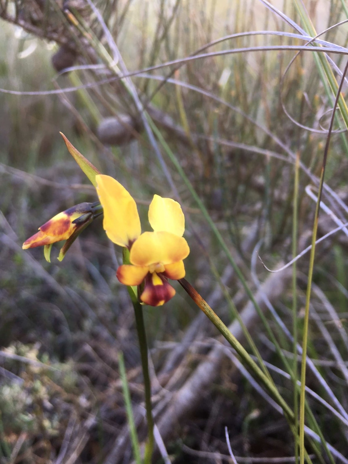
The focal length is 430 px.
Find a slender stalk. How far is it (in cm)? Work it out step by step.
Position in the image: (237, 348)
Endpoints: (182, 280), (293, 423)
Span in pixels = sqrt((293 - 182)^2 + (423 - 280)^2) = 181 px
Real span ≈ 5.5 cm
Depth = focal length * real span / span in pixels = 430 * 5.5 / 181 = 13.1 cm
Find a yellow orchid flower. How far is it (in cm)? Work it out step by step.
Position in the image: (145, 245)
Endpoints: (109, 176), (172, 296)
Span in pixels = sqrt((172 - 109)^2 + (296 - 176)^2) = 136 px
Real span ≈ 4.0 cm
Depth = focal length * real span / span in pixels = 430 * 4.0 / 136 = 12.6 cm
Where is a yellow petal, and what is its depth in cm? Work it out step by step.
Position in the image: (118, 211)
Endpoints: (103, 175), (130, 244)
Span in pixels = sqrt((130 - 103)^2 + (244 - 175)^2) = 74 px
Real span ≈ 2.2 cm
Depth = focal length * real span / span in pixels = 430 * 2.2 / 74 = 12.8 cm
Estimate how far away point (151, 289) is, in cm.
12.7
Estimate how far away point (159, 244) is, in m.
0.12
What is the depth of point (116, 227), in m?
0.13
